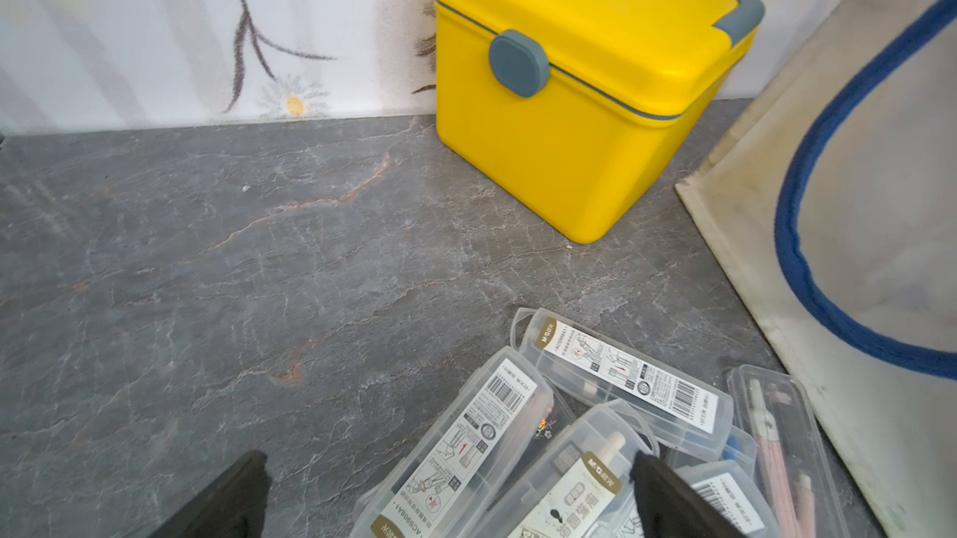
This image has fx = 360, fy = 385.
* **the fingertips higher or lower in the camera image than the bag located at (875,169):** lower
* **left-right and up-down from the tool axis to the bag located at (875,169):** 23.8 cm right, then 4.1 cm up
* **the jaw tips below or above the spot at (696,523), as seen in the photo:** above
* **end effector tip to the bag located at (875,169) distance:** 27.8 cm
